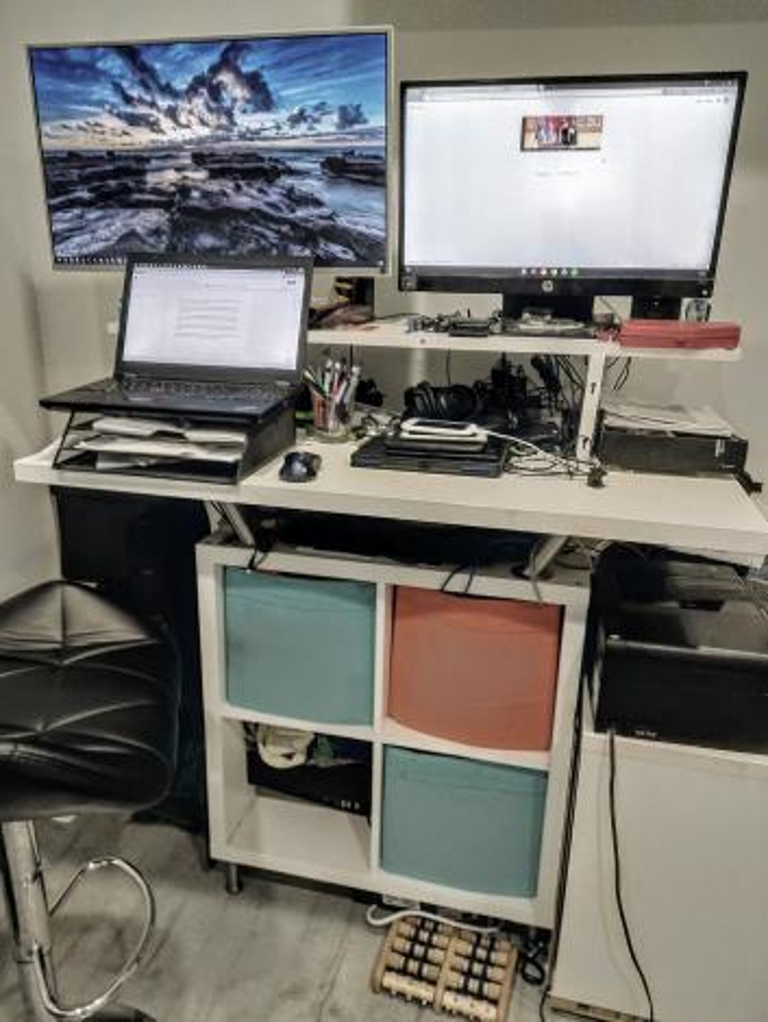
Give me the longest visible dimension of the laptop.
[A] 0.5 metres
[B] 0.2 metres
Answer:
A
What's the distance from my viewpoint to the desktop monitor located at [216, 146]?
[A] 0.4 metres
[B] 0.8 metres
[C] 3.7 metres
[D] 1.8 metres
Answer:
D
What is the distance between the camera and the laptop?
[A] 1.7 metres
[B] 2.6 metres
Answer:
A
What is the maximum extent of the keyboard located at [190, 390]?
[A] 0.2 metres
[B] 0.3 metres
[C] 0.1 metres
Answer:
B
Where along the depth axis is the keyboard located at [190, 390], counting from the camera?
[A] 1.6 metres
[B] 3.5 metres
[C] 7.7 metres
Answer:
A
